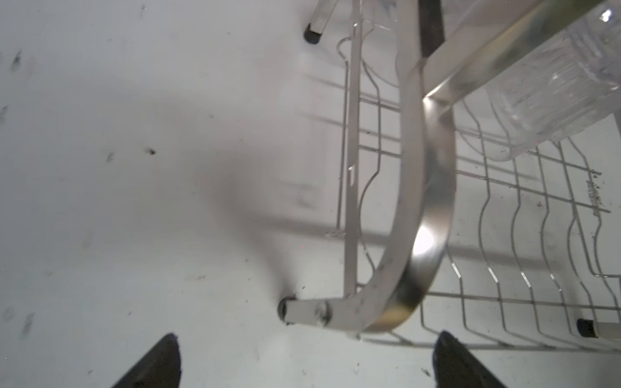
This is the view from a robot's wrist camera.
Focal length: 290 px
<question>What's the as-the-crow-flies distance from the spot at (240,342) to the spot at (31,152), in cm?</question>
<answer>16.9 centimetres</answer>
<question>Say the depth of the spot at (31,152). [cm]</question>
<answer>17.7 centimetres</answer>
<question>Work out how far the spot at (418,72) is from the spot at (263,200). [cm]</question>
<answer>15.1 centimetres</answer>
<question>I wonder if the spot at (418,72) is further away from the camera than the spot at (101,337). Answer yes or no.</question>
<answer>No</answer>
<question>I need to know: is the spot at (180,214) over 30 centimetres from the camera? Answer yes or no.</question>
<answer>No</answer>
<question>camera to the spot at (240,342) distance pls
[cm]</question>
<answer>19.3 centimetres</answer>
